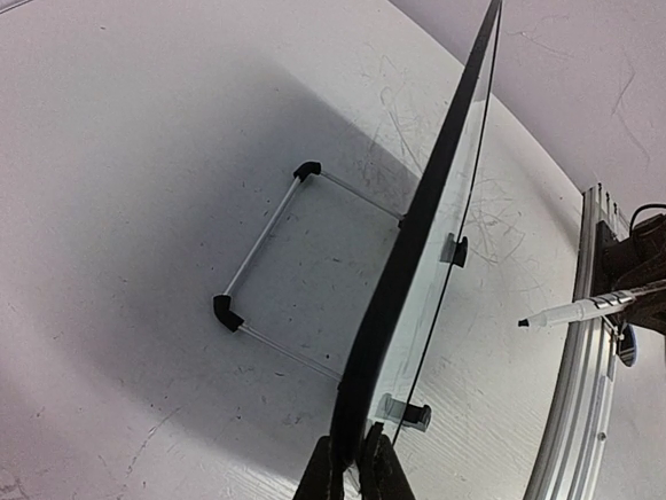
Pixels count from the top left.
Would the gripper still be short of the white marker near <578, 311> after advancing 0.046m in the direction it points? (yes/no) yes
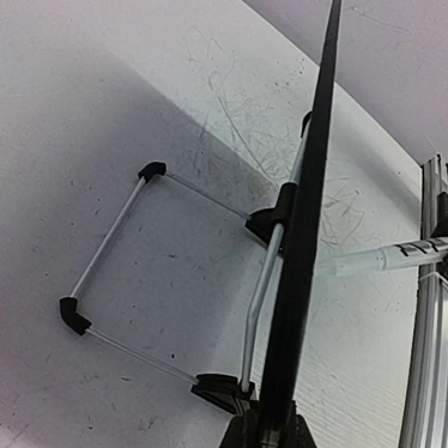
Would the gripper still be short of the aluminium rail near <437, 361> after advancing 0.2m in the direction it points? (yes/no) yes
